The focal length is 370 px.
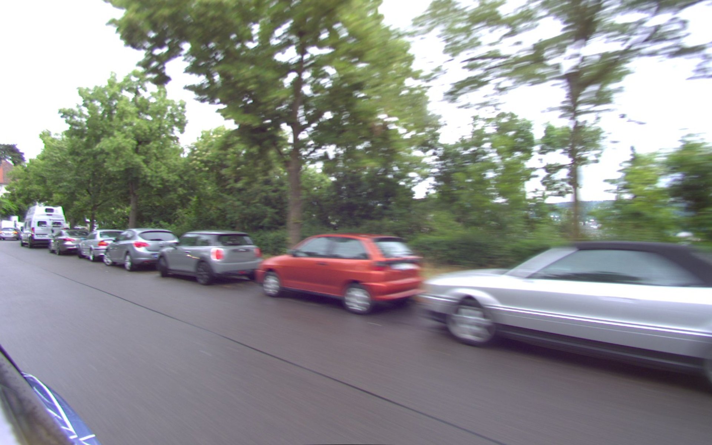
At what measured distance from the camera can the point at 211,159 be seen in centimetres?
1990

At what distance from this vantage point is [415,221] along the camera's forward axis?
15050 millimetres

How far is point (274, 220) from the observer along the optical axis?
19194mm

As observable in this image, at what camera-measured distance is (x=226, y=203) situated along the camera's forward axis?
19.1m

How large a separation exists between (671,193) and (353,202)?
11285 millimetres

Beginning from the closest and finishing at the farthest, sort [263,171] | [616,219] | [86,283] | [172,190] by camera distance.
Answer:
1. [86,283]
2. [263,171]
3. [616,219]
4. [172,190]

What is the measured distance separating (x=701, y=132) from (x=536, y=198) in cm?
424

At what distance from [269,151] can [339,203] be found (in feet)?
17.0

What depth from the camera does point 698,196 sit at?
9.75 meters

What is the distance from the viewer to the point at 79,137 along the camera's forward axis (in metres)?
19.4

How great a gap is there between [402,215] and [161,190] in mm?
13641

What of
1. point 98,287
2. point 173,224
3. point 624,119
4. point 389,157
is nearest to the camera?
point 624,119

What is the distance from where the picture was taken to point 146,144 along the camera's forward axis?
22.7 metres

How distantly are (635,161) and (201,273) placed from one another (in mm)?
12923

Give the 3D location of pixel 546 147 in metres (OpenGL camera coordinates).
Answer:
(9.83, 3.62, -18.56)

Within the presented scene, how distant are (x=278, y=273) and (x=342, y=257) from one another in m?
1.89

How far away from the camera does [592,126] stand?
16.4 meters

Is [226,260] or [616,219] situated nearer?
[226,260]

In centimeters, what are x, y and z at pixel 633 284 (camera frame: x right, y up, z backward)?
(280, -61, -366)

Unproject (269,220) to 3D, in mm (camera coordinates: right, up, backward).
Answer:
(-4054, 61, -18594)

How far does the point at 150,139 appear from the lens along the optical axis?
20210 mm

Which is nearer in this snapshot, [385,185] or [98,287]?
[98,287]
